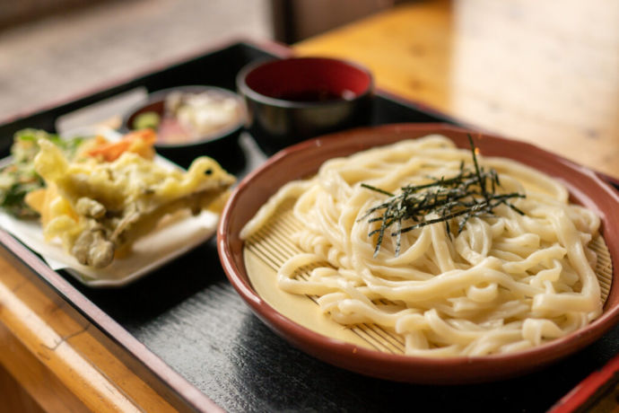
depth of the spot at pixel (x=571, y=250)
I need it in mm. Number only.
509
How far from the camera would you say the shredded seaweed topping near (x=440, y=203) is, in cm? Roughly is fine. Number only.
54
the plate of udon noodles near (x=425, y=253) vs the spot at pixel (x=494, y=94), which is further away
spot at pixel (x=494, y=94)
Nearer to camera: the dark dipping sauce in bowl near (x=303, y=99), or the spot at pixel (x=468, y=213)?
spot at pixel (x=468, y=213)
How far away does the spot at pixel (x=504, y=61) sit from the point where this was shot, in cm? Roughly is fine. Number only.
92
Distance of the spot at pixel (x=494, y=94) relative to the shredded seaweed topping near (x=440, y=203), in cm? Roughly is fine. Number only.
34
